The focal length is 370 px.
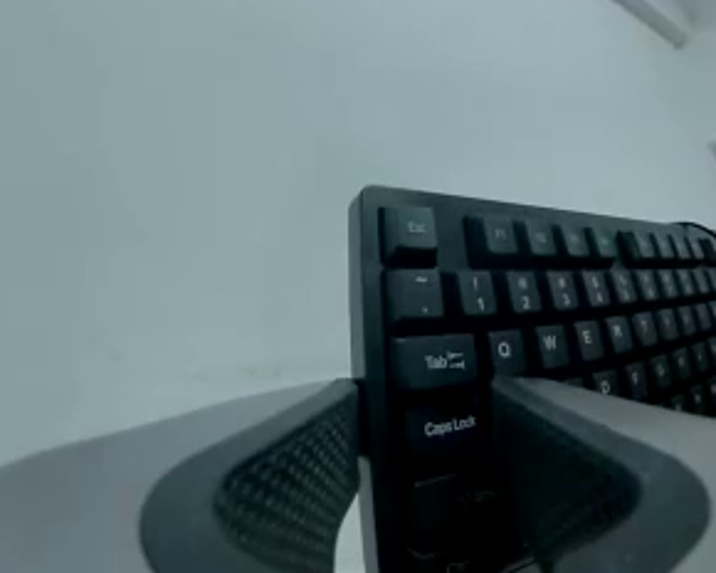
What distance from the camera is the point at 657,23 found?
933mm

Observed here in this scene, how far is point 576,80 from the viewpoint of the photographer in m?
0.712

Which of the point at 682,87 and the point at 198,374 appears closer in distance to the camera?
the point at 198,374

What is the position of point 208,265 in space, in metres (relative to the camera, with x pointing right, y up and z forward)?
(-0.178, 0.021, 0.445)

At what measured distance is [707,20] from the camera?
0.966m

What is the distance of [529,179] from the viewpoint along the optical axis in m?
0.627

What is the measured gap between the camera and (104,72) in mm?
397

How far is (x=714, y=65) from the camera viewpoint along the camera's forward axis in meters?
0.988

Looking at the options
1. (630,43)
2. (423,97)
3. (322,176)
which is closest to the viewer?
(322,176)

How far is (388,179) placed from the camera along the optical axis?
529mm

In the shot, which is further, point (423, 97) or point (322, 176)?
point (423, 97)

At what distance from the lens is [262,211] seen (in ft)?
1.535

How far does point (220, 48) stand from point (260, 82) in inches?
3.05

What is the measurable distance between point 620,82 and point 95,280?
126.0 centimetres

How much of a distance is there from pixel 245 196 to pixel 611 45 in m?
1.134

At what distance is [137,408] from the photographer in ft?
1.353

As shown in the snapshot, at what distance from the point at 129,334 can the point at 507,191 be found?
59.9 cm

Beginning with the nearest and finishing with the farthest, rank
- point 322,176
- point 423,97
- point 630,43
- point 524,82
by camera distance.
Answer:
point 322,176 < point 423,97 < point 524,82 < point 630,43

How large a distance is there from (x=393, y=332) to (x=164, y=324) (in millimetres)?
392

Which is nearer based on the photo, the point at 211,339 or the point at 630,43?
the point at 211,339

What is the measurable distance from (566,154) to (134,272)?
788mm

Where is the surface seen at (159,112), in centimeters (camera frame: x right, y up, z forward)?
(-26.0, 20.6, 42.3)

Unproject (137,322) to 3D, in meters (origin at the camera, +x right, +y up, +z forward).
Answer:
(-0.251, -0.048, 0.417)
